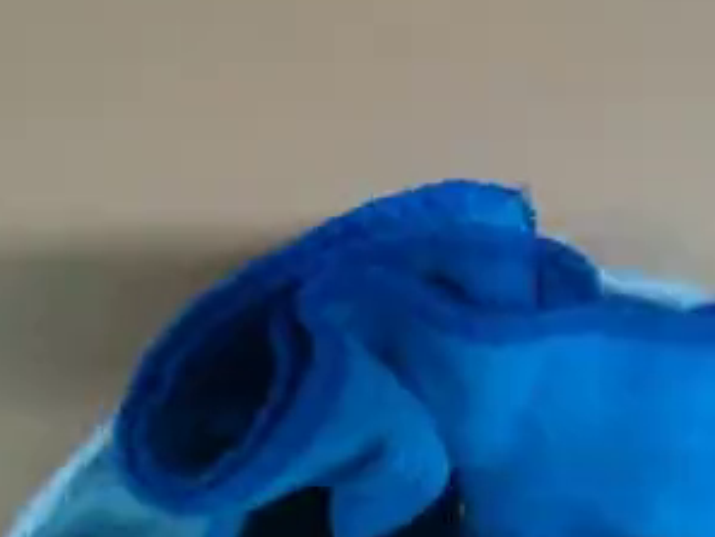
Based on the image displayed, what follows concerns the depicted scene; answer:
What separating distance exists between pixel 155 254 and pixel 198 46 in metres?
0.04

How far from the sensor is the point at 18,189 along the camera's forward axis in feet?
0.62

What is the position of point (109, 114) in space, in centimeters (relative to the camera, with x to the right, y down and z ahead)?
(-5.0, -3.1, 19.0)

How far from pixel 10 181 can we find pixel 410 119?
8.1 cm

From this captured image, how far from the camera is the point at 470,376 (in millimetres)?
128

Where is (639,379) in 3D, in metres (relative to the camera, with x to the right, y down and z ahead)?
(0.038, 0.015, 0.125)

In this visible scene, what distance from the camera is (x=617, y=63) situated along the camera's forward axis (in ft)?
0.60

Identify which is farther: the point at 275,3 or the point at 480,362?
the point at 275,3

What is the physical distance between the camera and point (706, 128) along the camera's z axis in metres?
0.18

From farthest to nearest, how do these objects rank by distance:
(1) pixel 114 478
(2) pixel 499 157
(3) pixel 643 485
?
(2) pixel 499 157, (1) pixel 114 478, (3) pixel 643 485

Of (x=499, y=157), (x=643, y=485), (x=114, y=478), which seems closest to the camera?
(x=643, y=485)

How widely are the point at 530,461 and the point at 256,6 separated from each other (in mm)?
110

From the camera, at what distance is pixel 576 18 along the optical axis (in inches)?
7.24

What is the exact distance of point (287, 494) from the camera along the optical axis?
5.05 inches

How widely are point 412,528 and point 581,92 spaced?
0.10 meters

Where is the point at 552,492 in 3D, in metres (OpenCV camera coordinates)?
(0.027, 0.030, 0.127)

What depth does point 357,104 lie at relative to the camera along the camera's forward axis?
0.611 feet

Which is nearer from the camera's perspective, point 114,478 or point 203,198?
point 114,478

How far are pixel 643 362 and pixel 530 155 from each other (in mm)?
68

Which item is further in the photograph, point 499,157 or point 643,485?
point 499,157

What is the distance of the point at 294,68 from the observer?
18.7 centimetres

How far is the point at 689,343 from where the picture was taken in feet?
0.41
